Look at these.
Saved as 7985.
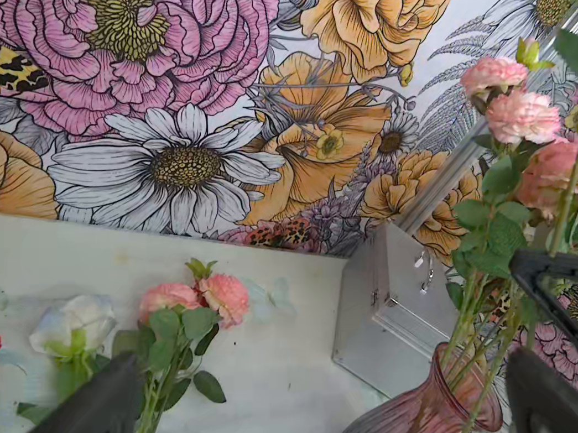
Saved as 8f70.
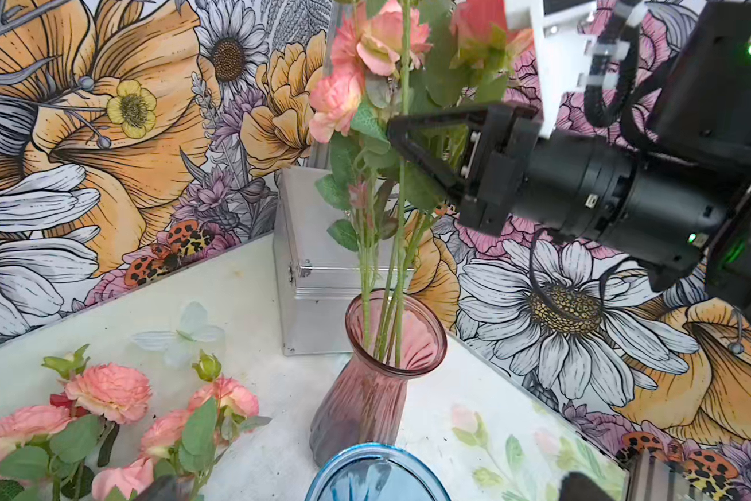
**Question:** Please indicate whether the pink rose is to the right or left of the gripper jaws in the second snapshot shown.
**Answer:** left

